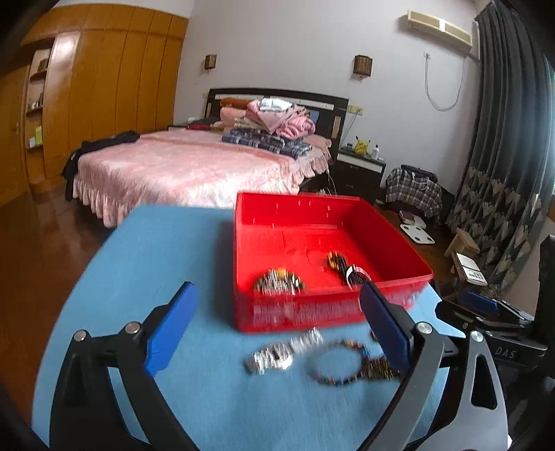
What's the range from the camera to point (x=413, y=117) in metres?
1.73
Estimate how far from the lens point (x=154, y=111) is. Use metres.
2.60
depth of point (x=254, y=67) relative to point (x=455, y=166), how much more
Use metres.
0.48
